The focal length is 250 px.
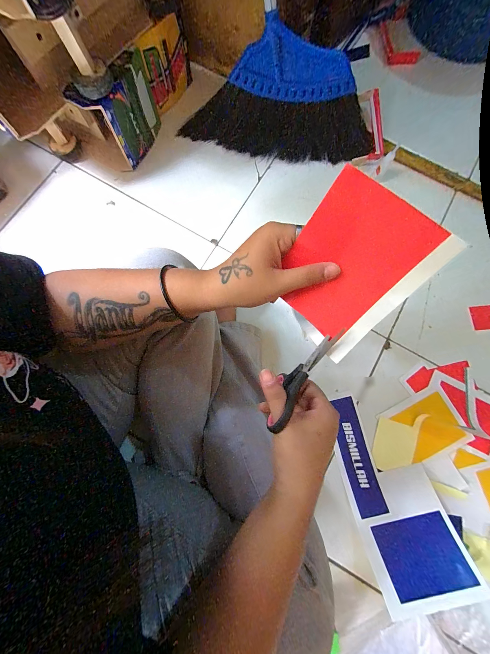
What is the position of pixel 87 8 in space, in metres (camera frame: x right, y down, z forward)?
(-0.252, -0.509, 0.393)

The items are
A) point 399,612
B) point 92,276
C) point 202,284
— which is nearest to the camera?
point 202,284

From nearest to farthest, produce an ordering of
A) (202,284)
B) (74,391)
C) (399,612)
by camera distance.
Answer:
(202,284) < (74,391) < (399,612)

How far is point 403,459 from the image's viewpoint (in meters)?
0.442

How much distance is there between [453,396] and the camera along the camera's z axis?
46.9 centimetres

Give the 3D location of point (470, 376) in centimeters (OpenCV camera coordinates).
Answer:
(44.0, 9.6, 47.9)

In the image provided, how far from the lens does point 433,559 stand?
1.264 ft

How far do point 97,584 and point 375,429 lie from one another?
0.449 metres

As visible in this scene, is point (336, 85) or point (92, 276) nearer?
point (92, 276)

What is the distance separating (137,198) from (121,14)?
0.949 feet

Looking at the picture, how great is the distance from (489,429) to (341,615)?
16.03 inches

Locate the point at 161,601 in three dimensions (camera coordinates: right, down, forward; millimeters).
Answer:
(-86, 281, 252)

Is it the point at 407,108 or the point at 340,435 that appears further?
the point at 407,108

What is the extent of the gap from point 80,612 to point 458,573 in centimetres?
50.9

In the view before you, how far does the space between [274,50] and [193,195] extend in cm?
29.8

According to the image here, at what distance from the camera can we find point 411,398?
47.0 cm

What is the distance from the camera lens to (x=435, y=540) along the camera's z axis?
1.304 feet

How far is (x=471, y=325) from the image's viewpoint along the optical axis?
0.504m

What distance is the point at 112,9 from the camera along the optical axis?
41.6 centimetres

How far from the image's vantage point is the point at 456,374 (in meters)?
0.481

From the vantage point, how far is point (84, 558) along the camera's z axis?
10.60 inches

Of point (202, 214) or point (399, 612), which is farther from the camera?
point (202, 214)

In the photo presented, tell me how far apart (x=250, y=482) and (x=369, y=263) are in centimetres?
28.3
